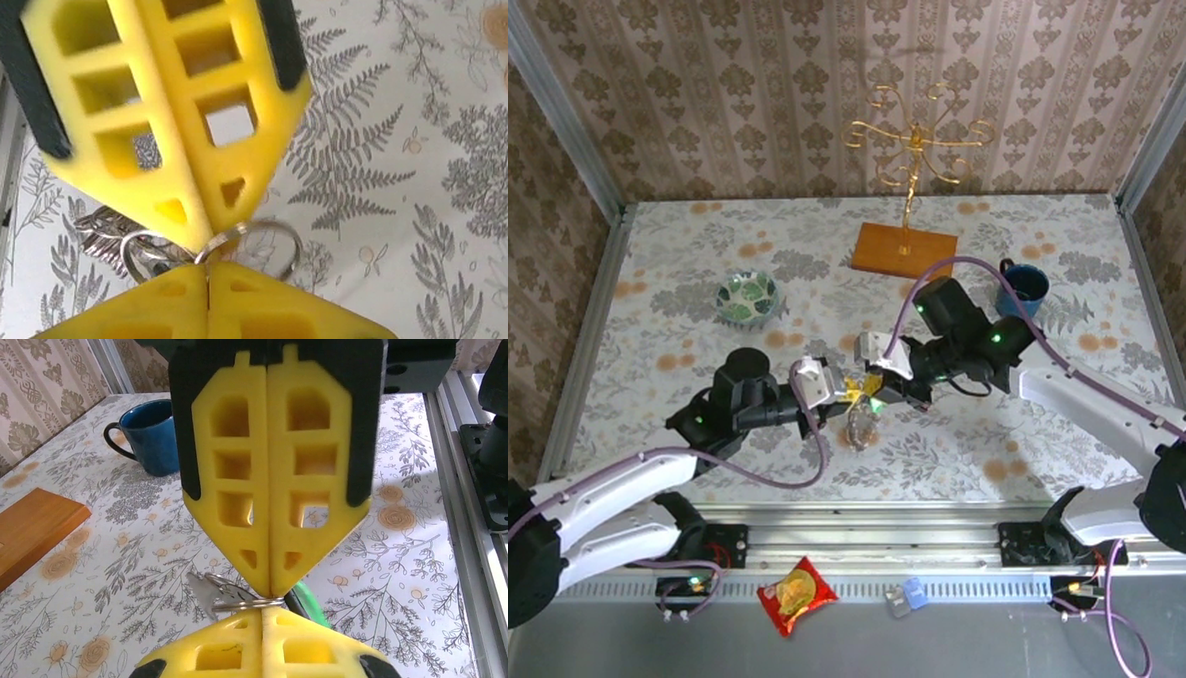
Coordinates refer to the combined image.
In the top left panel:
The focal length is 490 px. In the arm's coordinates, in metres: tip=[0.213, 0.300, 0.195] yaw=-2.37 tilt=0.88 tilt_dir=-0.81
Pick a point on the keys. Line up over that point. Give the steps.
Keys: pixel (102, 234)
Spot straight below the gripper: (202, 314)
Error right in the image ≈ -0.057 m
Error up in the image ≈ 0.043 m
Image right, in the arm's axes = (cos(yaw), sin(yaw)) = (cos(-2.37), sin(-2.37)) = (-0.717, -0.697)
Image up, in the arm's axes = (-sin(yaw), cos(yaw)) = (0.697, -0.717)
Move = error right × image right + error up × image up = -0.057 × (-0.717, -0.697) + 0.043 × (0.697, -0.717) = (0.071, 0.009) m
Goal = tip + move = (0.213, 0.300) + (0.071, 0.009) = (0.284, 0.309) m
Length of the move = √(0.071² + 0.009²) = 0.072 m
Lined up to begin with (within 0.02 m)? 0.072 ≥ 0.02, so no
